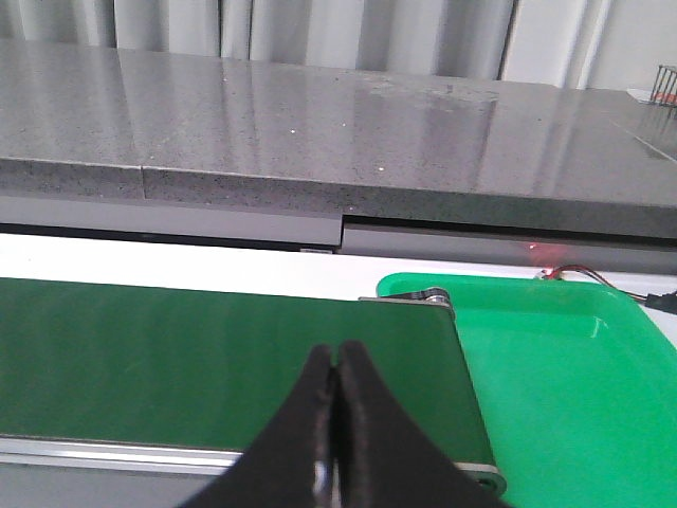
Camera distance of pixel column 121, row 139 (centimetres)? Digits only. 63.2
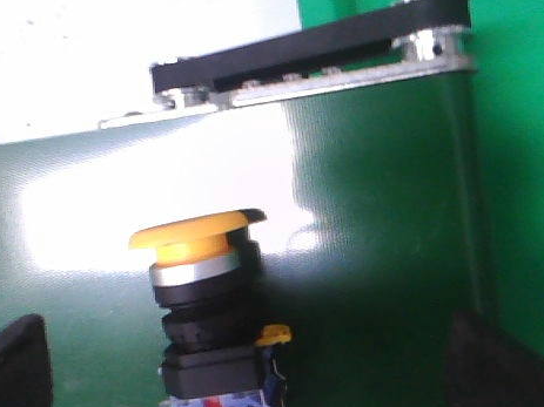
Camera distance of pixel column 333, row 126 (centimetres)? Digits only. 18.9
